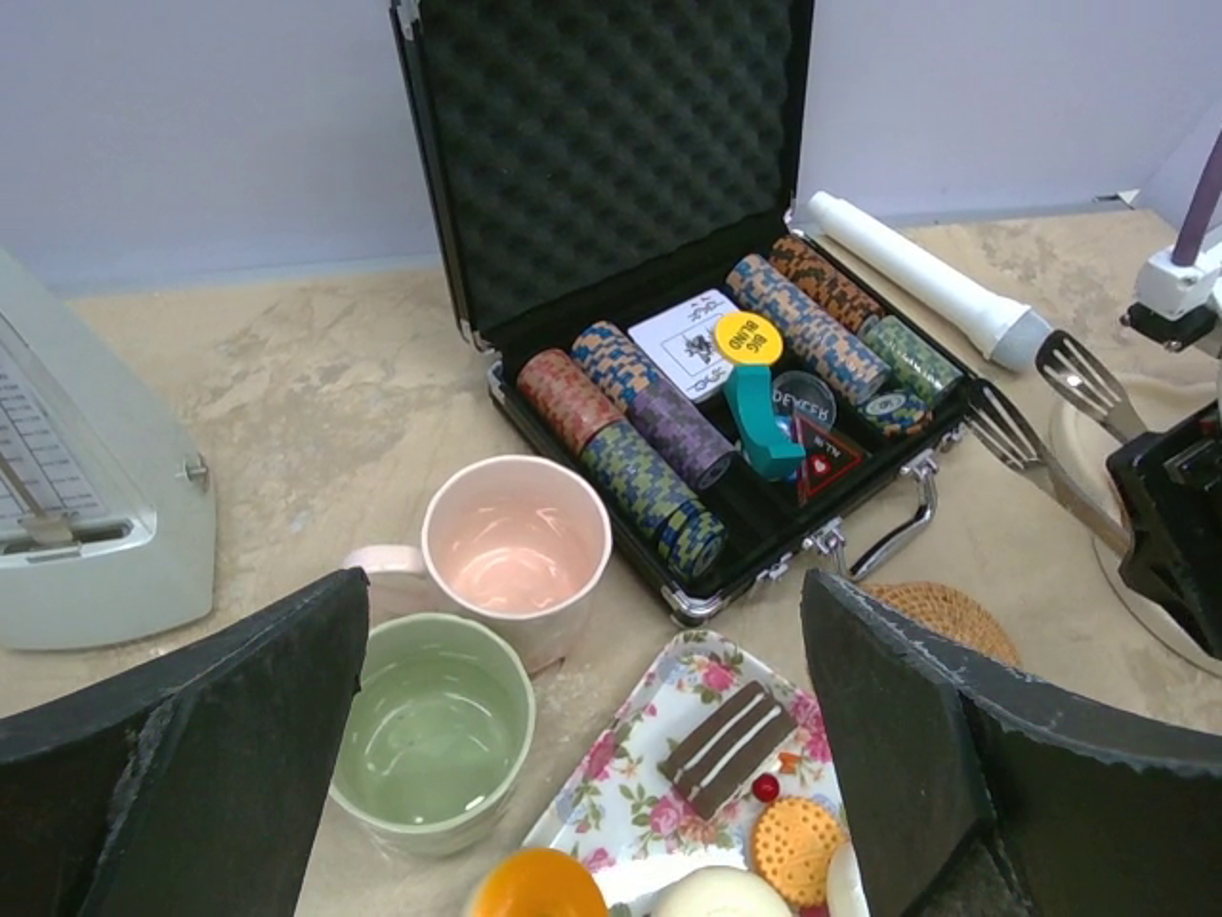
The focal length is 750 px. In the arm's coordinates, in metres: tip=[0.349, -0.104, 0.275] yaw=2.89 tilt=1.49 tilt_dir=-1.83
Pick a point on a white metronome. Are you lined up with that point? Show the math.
White metronome: at (107, 505)
Where the gripper would land if lowered straight down: (532, 834)
Offset right in the image ≈ -0.201 m
Offset up in the image ≈ 0.115 m
Image right, in the arm's axes = (cos(yaw), sin(yaw)) = (cos(2.89), sin(2.89)) = (-0.969, 0.249)
Image up, in the arm's axes = (-sin(yaw), cos(yaw)) = (-0.249, -0.969)
Move = offset right × image right + offset up × image up = -0.201 × (-0.969, 0.249) + 0.115 × (-0.249, -0.969) = (0.166, -0.161) m
Target = tip + move = (0.349, -0.104) + (0.166, -0.161) = (0.515, -0.265) m
Distance to move = √(0.166² + (-0.161)²) = 0.231 m
Lined up (within 0.02 m)? 0.231 ≥ 0.02, so no
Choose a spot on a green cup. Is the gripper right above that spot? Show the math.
Green cup: at (440, 734)
Where the gripper would land if lowered straight down: (532, 834)
Offset right in the image ≈ -0.048 m
Offset up in the image ≈ 0.045 m
Image right, in the arm's axes = (cos(yaw), sin(yaw)) = (cos(2.89), sin(2.89)) = (-0.969, 0.249)
Image up, in the arm's axes = (-sin(yaw), cos(yaw)) = (-0.249, -0.969)
Move = offset right × image right + offset up × image up = -0.048 × (-0.969, 0.249) + 0.045 × (-0.249, -0.969) = (0.035, -0.056) m
Target = tip + move = (0.349, -0.104) + (0.035, -0.056) = (0.384, -0.160) m
Distance to move = √(0.035² + (-0.056)²) = 0.066 m
Lined up (within 0.02 m)? 0.066 ≥ 0.02, so no
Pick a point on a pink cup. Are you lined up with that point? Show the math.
Pink cup: at (516, 533)
Where the gripper would land if lowered straight down: (532, 834)
Offset right in the image ≈ -0.019 m
Offset up in the image ≈ 0.148 m
Image right, in the arm's axes = (cos(yaw), sin(yaw)) = (cos(2.89), sin(2.89)) = (-0.969, 0.249)
Image up, in the arm's axes = (-sin(yaw), cos(yaw)) = (-0.249, -0.969)
Move = offset right × image right + offset up × image up = -0.019 × (-0.969, 0.249) + 0.148 × (-0.249, -0.969) = (-0.018, -0.148) m
Target = tip + move = (0.349, -0.104) + (-0.018, -0.148) = (0.331, -0.252) m
Distance to move = √((-0.018)² + (-0.148)²) = 0.149 m
Lined up (within 0.02 m)? 0.149 ≥ 0.02, so no
